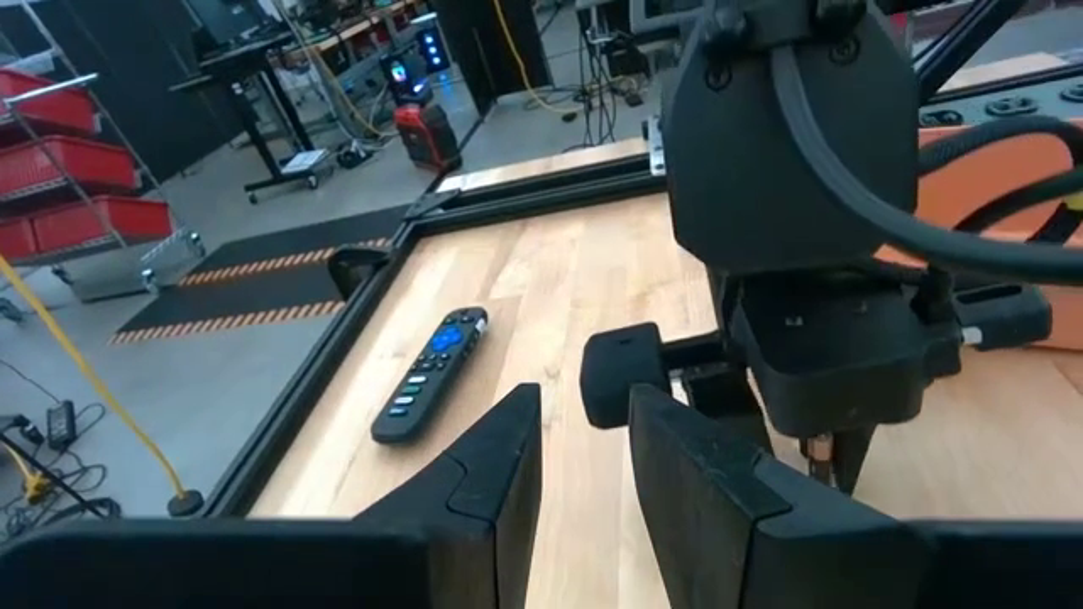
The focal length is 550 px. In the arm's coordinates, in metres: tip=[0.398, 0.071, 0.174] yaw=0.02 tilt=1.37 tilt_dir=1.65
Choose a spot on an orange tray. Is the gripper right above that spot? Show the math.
Orange tray: pixel (1024, 159)
Going straight down, the gripper lands: below the image
Gap right in the image ≈ 0.273 m
Gap up in the image ≈ 0.261 m
Image right, in the arm's axes = (cos(yaw), sin(yaw)) = (cos(0.02), sin(0.02)) = (1.000, 0.020)
Image up, in the arm's axes = (-sin(yaw), cos(yaw)) = (-0.020, 1.000)
Move = gap right × image right + gap up × image up = 0.273 × (1.000, 0.020) + 0.261 × (-0.020, 1.000) = (0.268, 0.266) m
New position = tip + move = (0.398, 0.071) + (0.268, 0.266) = (0.666, 0.337) m
Length of the move = √(0.268² + 0.266²) = 0.378 m
Lined up (within 0.02 m)? 0.378 ≥ 0.02, so no
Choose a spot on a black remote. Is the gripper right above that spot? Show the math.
Black remote: pixel (423, 389)
Going straight down, the gripper lands: below the image
Gap right in the image ≈ -0.145 m
Gap up in the image ≈ 0.217 m
Image right, in the arm's axes = (cos(yaw), sin(yaw)) = (cos(0.02), sin(0.02)) = (1.000, 0.020)
Image up, in the arm's axes = (-sin(yaw), cos(yaw)) = (-0.020, 1.000)
Move = gap right × image right + gap up × image up = -0.145 × (1.000, 0.020) + 0.217 × (-0.020, 1.000) = (-0.149, 0.214) m
New position = tip + move = (0.398, 0.071) + (-0.149, 0.214) = (0.249, 0.285) m
Length of the move = √((-0.149)² + 0.214²) = 0.261 m
Lined up (within 0.02 m)? 0.261 ≥ 0.02, so no
